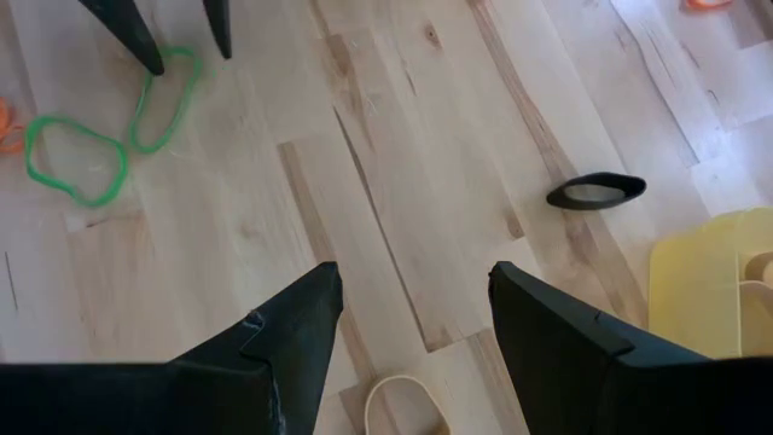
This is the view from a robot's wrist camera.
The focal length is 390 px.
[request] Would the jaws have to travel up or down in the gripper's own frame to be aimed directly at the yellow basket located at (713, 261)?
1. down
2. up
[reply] 1
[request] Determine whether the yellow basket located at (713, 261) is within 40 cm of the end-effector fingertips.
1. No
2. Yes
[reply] 2
